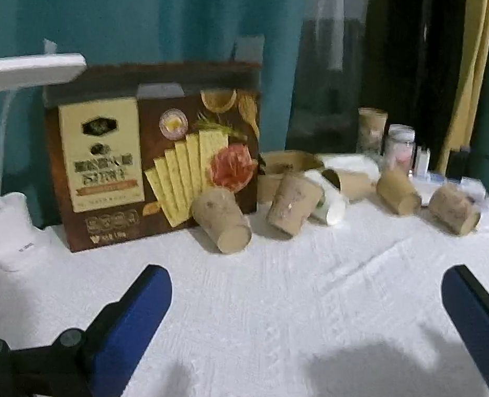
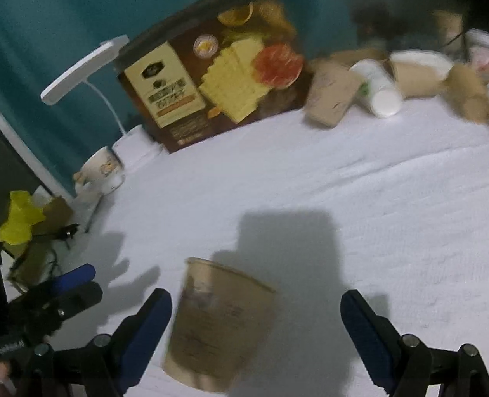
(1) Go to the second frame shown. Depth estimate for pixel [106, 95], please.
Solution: Its depth is about 507 mm.
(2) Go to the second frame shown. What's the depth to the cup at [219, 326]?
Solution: I'd say 129 mm.
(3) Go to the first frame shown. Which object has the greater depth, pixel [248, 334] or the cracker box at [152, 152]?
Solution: That would be the cracker box at [152, 152].
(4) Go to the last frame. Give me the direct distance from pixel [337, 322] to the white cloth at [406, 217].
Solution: Close to 113 mm.
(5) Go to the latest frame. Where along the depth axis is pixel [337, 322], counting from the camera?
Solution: Depth: 148 mm.
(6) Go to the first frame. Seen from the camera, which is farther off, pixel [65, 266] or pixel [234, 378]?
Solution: Probably pixel [65, 266].
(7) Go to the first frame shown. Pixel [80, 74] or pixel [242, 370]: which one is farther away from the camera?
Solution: Pixel [80, 74] is further.
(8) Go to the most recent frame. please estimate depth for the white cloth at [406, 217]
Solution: The white cloth at [406, 217] sits about 180 mm away.
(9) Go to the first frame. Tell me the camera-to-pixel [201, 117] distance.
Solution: 461 mm.
